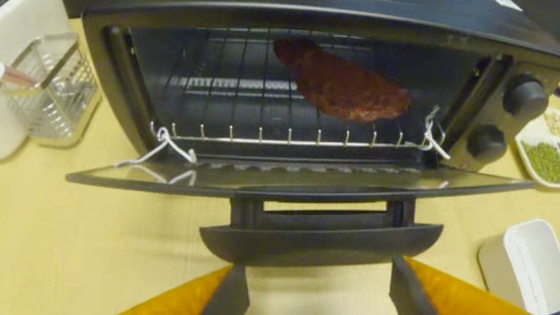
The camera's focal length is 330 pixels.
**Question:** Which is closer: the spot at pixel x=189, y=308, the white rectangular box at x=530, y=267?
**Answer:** spot at pixel x=189, y=308

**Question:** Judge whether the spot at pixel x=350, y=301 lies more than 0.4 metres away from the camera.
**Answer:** nope

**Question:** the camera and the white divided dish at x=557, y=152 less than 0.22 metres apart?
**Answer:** nope

